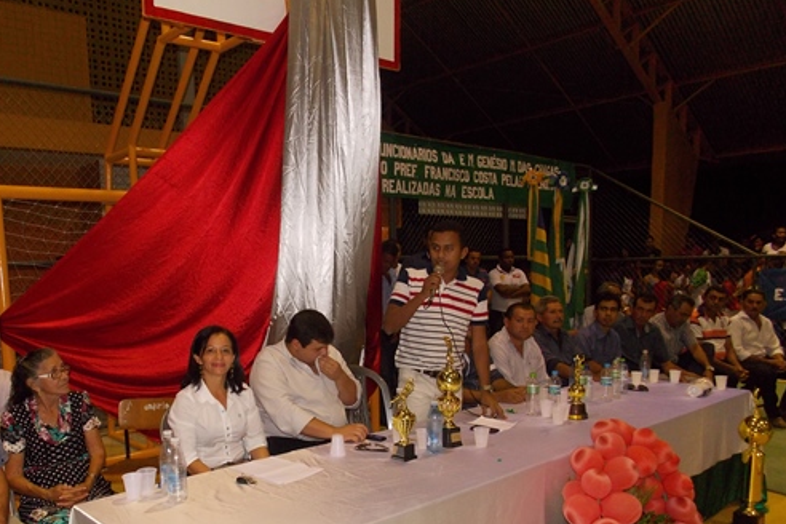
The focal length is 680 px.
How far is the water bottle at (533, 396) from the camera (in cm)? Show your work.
Edges: (532, 372), (533, 415)
Actual size: about 23.2 cm
Apparent size = sqrt((533 - 532)^2 + (415 - 372)^2) = 43 px
Depth = focal length * actual size / apparent size = 680 * 23.2 / 43 = 366.9 cm
